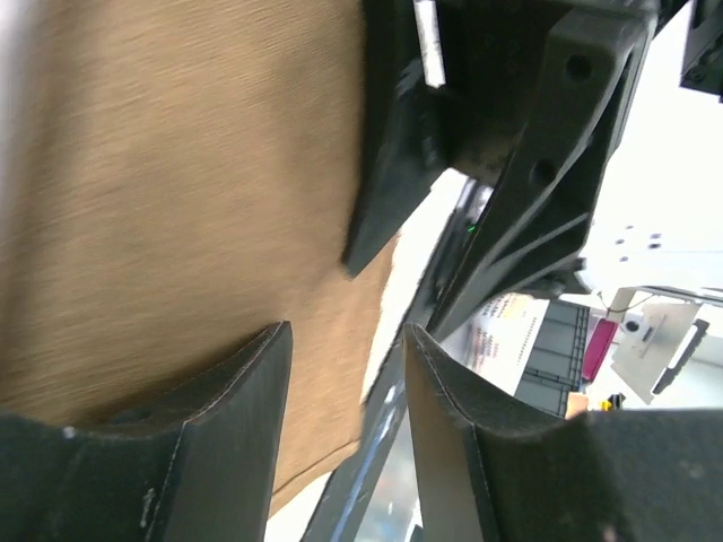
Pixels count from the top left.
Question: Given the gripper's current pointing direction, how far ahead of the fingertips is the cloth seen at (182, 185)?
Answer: roughly 1.3 cm

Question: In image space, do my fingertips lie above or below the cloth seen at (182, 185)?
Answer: below

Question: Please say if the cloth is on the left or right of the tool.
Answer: left

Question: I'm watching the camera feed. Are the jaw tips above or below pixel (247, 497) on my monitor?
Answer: above

